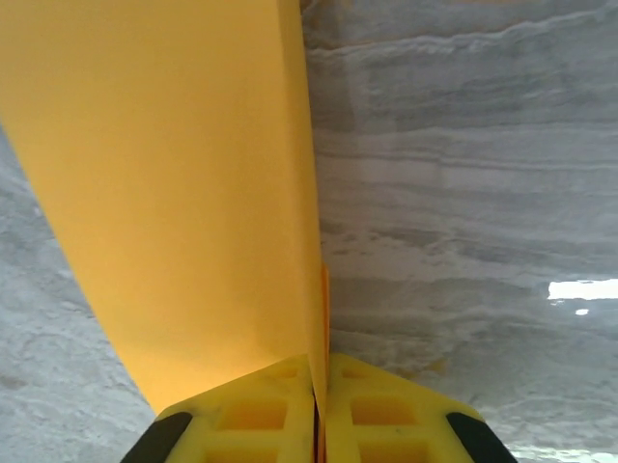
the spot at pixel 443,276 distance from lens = 8.0 cm
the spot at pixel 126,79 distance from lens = 8.6 cm
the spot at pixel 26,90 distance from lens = 9.4 cm
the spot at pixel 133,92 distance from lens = 8.7 cm
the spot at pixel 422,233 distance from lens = 7.9 cm
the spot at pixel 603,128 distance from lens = 6.4 cm
